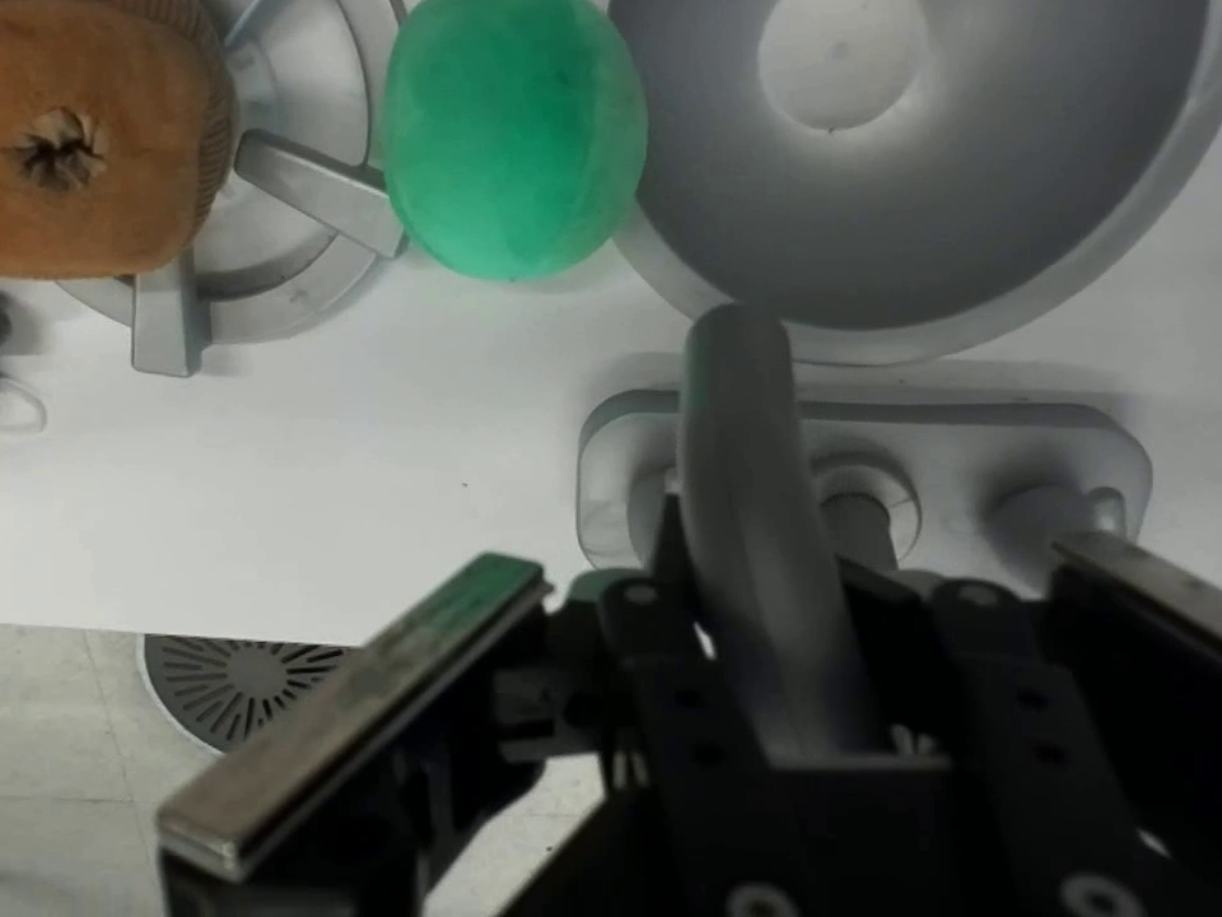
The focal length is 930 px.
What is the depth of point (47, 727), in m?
1.329
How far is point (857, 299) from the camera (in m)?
0.291
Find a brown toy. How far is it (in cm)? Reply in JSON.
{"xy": [41, 106], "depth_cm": 19.2}
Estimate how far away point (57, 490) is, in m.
0.342
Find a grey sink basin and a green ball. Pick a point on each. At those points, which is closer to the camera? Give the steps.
Grey sink basin: at (924, 154), depth ~ 29.3 cm
Green ball: at (517, 119), depth ~ 21.1 cm
Comparison: 21.1 < 29.3
Closer: green ball
